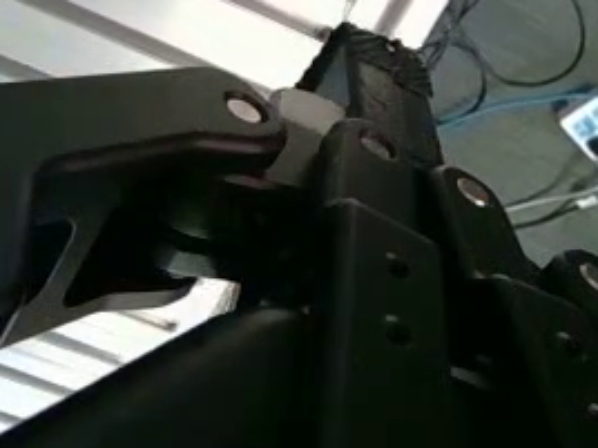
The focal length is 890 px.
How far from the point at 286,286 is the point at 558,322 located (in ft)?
0.102

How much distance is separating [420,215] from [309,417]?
53mm

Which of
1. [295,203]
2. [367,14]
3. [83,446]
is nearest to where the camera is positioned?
[83,446]

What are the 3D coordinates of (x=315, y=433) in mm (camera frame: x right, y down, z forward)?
(1, 16, 71)

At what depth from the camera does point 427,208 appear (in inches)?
4.80

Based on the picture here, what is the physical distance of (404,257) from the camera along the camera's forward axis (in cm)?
9.7

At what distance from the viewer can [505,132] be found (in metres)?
1.386

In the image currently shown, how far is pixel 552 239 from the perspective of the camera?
1.513 metres

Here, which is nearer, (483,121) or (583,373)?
(583,373)

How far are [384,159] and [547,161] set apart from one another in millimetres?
1354

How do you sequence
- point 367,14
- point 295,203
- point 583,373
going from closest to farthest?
point 583,373 < point 295,203 < point 367,14

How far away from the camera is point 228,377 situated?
8.0 cm

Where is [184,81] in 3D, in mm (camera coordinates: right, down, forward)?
(-15, -18, 111)

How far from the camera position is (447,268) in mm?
111

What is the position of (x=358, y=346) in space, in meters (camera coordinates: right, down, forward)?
(0.005, 0.011, 0.080)

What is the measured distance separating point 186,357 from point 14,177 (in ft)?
0.078

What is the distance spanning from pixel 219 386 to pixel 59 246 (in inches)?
1.12

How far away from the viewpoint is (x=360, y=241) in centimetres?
9.4

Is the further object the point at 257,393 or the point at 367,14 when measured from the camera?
the point at 367,14

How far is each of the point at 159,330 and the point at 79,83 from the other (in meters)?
0.411

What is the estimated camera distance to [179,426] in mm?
73

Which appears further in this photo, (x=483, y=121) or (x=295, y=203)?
(x=483, y=121)

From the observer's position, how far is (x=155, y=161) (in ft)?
0.328
